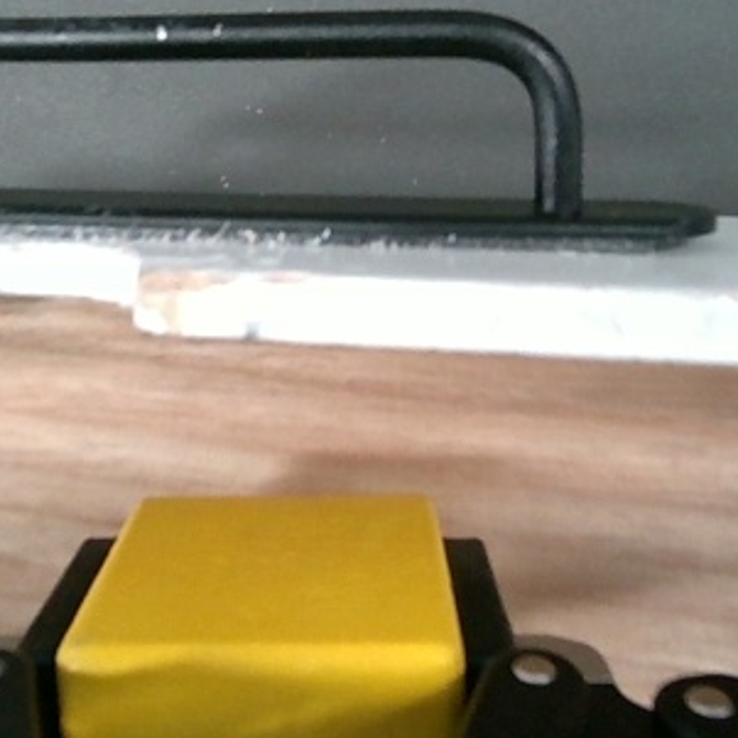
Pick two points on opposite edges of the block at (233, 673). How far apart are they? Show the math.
True size ≈ 4.8 cm
Edge pixels: (57, 673), (462, 673)
Apparent size = 462 − 57 = 405 px
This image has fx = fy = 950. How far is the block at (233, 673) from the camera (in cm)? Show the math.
Distance = focal length × true size ÷ apparent size = 950 × 4.8 ÷ 405 = 11.3 cm
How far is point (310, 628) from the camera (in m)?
0.118
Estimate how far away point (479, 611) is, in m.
0.133
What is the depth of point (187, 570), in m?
0.132
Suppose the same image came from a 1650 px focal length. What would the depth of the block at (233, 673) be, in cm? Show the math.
Distance = focal length × true size ÷ apparent size = 1650 × 4.8 ÷ 405 = 19.6 cm
